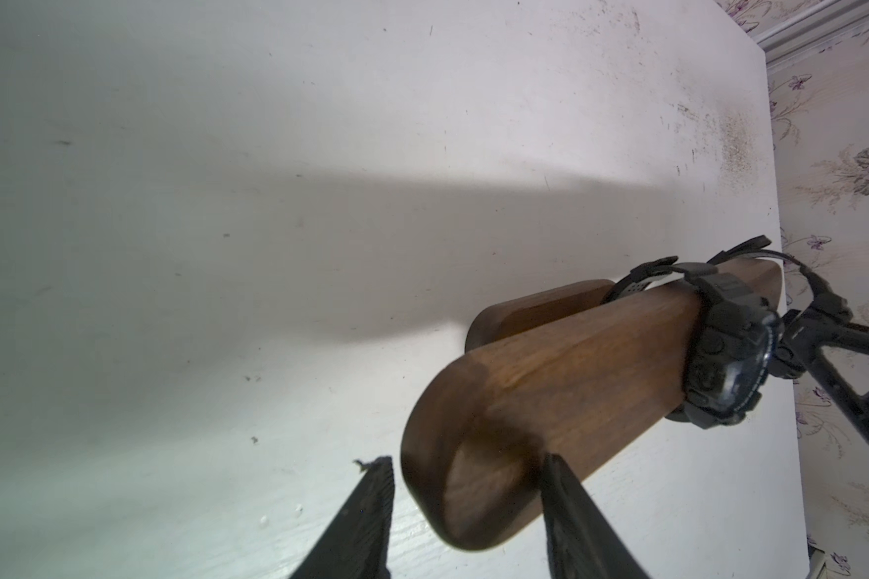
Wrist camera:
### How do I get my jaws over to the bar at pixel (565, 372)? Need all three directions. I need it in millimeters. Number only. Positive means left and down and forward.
-28, -22, +14

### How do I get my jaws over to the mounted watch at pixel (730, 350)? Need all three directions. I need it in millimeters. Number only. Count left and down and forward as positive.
-106, -5, +46

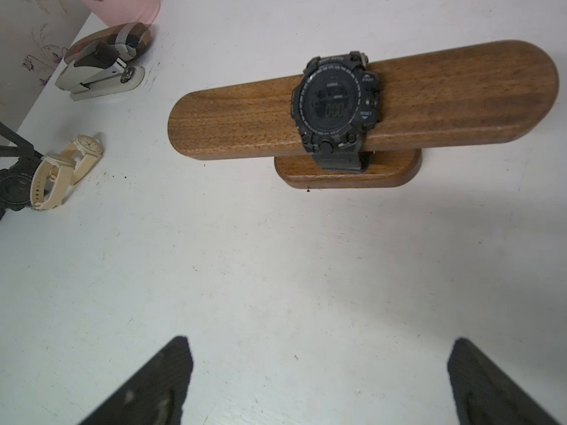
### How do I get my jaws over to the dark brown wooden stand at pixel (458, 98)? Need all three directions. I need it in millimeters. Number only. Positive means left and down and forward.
-76, -59, +98

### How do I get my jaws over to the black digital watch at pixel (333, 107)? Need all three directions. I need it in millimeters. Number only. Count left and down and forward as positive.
-10, -52, +109

